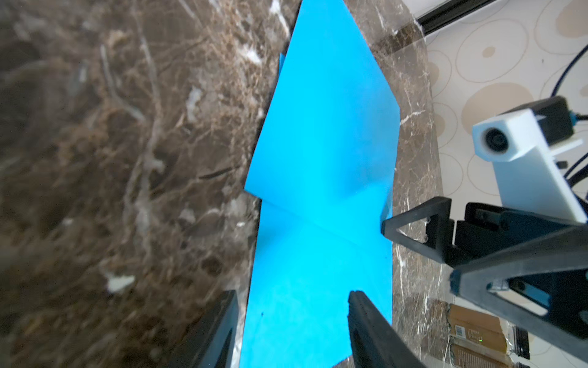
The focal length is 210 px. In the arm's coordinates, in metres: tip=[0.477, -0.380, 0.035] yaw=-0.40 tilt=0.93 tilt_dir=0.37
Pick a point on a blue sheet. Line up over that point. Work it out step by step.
Blue sheet: pixel (321, 177)
Going straight down, the gripper lands at: (261, 287)
Offset right in the image ≈ 0.053 m
Offset up in the image ≈ 0.063 m
Image right, in the arm's axes = (cos(yaw), sin(yaw)) = (cos(-0.40), sin(-0.40)) = (0.921, -0.389)
Image up, in the arm's axes = (-sin(yaw), cos(yaw)) = (0.389, 0.921)
Move = offset right · image right + offset up · image up = 0.053 · (0.921, -0.389) + 0.063 · (0.389, 0.921) = (0.073, 0.037) m
Goal = tip + move = (0.477, -0.380) + (0.073, 0.037) = (0.550, -0.343) m
Length of the move = √(0.073² + 0.037²) = 0.082 m
Lined up to begin with (within 0.02 m)? 0.082 ≥ 0.02, so no
